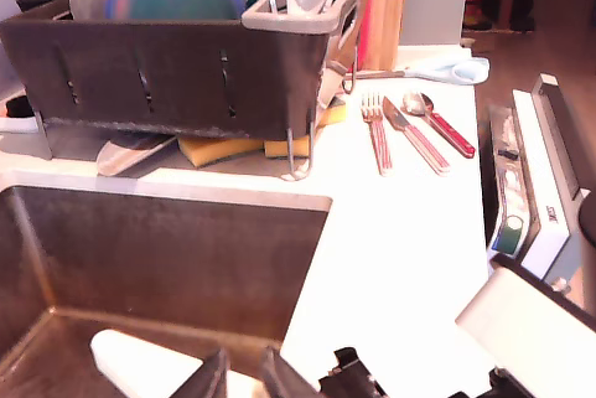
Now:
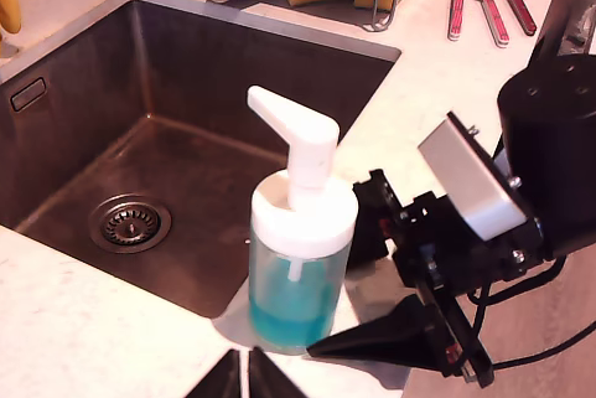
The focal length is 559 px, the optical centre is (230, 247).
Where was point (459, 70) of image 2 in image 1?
[406, 209]
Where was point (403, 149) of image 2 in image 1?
[373, 325]
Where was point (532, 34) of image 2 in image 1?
[471, 156]
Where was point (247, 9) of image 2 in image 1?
[145, 177]
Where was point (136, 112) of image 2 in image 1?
[35, 308]
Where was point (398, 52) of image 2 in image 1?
[328, 200]
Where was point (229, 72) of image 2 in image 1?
[138, 247]
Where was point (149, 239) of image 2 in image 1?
out of view
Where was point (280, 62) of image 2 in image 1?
[195, 229]
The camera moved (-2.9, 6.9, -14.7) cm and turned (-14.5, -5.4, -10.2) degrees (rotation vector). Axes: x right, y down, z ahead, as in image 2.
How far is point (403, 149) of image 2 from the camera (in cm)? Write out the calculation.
In image 1: (373, 325)
Lens distortion: small
With the camera's turn undone = (373, 325) rotated by (14.5, 5.4, 10.2) degrees = (425, 213)
Parallax in y = 213 - 149 = 64 px
Pixels from centre = 213 - 247 = -34 px
Depth = (focal length × move down - pixels from centre × move ahead) / parallax = (559 × 6.9 - (-34) × (-14.7)) / 64 = (3857.1 - 499.8) / 64 = 3357.3 / 64 = 52.5 cm
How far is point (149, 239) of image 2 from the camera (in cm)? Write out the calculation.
In image 1: out of view, so can't triangulate
Depth by eye ≈ 74.9 cm
